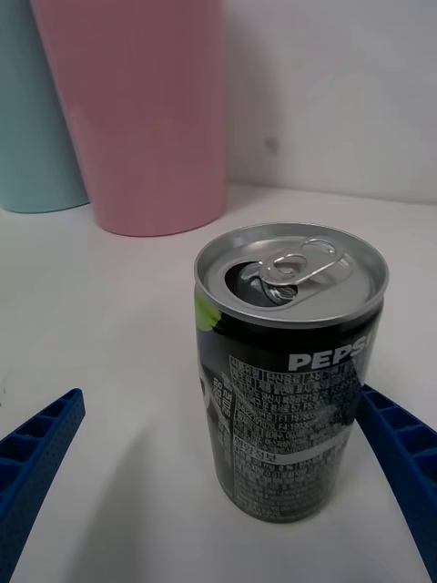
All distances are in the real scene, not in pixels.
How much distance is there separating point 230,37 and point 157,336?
33.4 cm

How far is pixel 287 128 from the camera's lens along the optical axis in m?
0.399

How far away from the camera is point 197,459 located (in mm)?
160

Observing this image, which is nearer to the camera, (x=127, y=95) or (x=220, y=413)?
(x=220, y=413)

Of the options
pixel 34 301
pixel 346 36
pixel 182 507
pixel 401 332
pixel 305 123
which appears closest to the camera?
pixel 182 507

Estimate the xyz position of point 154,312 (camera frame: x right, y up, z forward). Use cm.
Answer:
(-4.2, -1.3, 24.9)

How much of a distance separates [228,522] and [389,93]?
0.384 metres

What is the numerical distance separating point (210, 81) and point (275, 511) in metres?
0.313

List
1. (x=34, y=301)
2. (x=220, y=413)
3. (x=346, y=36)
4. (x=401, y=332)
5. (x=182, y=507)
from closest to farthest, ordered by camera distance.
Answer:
1. (x=220, y=413)
2. (x=182, y=507)
3. (x=401, y=332)
4. (x=34, y=301)
5. (x=346, y=36)

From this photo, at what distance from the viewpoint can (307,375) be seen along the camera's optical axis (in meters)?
0.087

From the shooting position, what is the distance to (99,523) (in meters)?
0.140

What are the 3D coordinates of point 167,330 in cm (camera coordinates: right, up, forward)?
(-3.1, -2.3, 23.4)

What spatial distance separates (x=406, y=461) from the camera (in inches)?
3.70

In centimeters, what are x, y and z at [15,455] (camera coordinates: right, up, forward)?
(-6.0, -4.9, 10.7)

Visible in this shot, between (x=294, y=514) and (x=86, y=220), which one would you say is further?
(x=86, y=220)

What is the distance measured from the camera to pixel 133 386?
0.197 metres

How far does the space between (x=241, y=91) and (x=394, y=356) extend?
0.335 metres

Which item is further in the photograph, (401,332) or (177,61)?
(177,61)

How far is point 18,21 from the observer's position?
0.315m

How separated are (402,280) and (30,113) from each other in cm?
37.8

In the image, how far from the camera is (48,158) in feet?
1.257

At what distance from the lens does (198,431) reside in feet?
0.563
